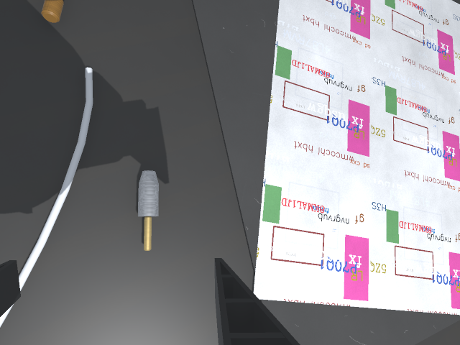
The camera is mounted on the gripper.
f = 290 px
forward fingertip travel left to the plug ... 5.6 cm
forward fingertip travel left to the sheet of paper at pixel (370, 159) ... 12.7 cm
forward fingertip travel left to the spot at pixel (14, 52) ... 7.1 cm
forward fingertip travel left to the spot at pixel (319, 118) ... 12.3 cm
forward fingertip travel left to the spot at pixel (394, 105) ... 15.3 cm
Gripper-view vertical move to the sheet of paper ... Up
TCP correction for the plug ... 0.1 cm right, 1.1 cm up
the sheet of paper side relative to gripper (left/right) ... Right
